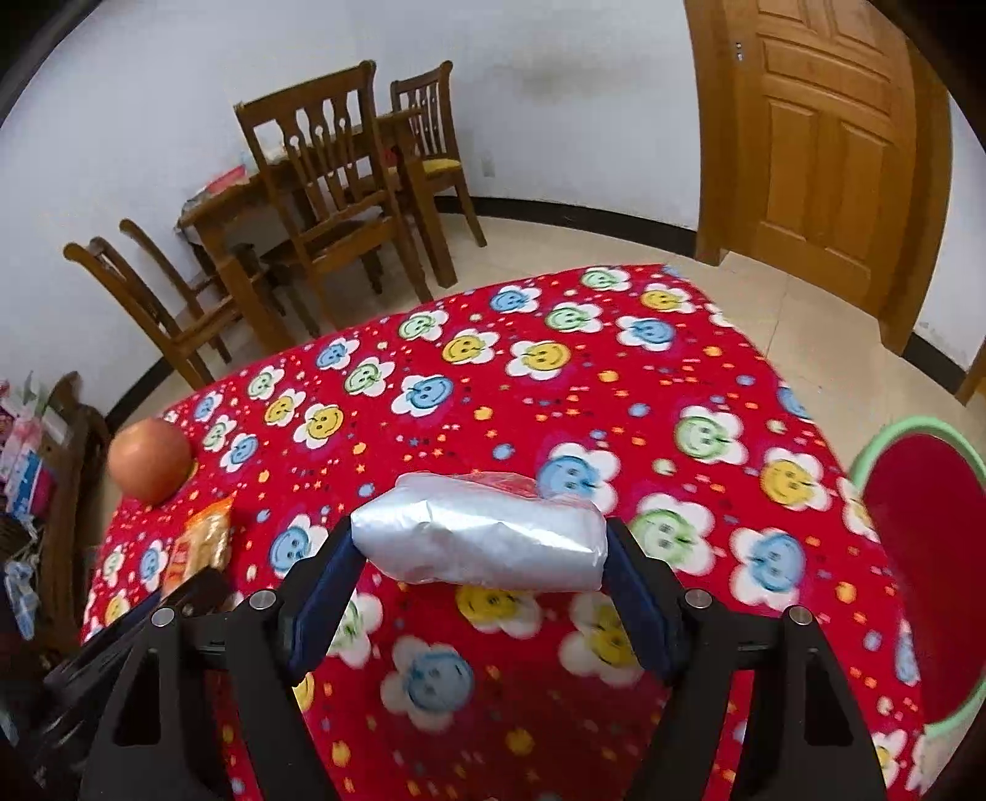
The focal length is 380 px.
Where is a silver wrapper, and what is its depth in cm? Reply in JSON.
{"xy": [450, 529], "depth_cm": 9.6}
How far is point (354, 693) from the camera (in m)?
0.120
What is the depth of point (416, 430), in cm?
20.9
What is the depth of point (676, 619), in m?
0.065
